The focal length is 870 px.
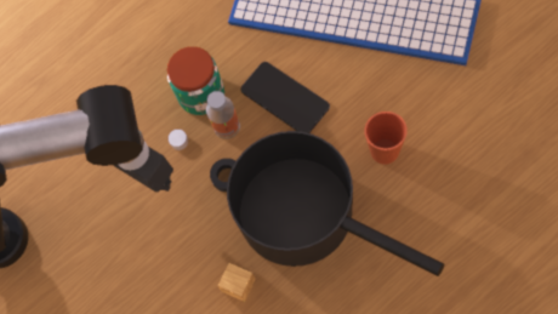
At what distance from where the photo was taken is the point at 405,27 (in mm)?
1580

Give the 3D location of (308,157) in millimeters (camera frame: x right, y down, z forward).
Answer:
(51, 0, 1503)

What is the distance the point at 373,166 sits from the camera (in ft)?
4.94

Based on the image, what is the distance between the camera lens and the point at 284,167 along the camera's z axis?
151.8 cm

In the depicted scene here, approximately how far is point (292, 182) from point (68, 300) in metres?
0.44

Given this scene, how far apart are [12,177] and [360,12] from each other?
698 mm

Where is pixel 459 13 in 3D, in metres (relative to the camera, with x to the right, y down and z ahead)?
(0.315, -0.250, 1.576)

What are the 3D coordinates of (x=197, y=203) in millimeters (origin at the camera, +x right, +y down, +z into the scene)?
(-142, 80, 1515)

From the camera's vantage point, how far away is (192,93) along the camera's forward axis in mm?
1491

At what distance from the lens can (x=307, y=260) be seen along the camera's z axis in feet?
4.67

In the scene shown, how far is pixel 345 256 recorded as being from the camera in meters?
1.45

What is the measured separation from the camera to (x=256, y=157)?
4.797 ft

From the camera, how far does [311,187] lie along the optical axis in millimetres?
1500

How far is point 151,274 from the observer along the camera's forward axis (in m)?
1.48
